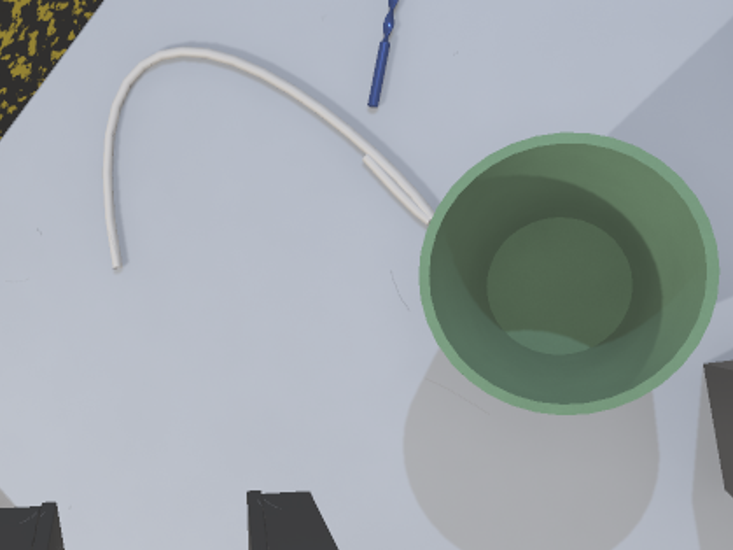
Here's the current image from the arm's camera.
fingers to the cup forward along the gripper's axis - 0.180m
TCP to the drill bit along tool axis - 0.244m
remaining stroke from the gripper tips to point (658,396) - 0.152m
point (628,237) distance along gripper axis - 0.167m
gripper lateral delta to the cup - 0.139m to the right
the drill bit lateral displacement from the fingertips - 0.079m to the right
